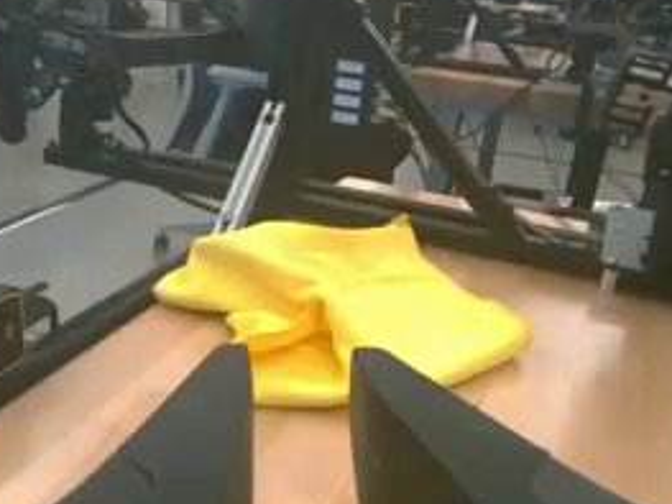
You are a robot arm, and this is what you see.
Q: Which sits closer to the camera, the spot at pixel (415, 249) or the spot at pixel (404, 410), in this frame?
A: The spot at pixel (404, 410).
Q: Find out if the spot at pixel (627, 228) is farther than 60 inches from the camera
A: Nope.
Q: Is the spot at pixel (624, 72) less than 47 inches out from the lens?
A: Yep.
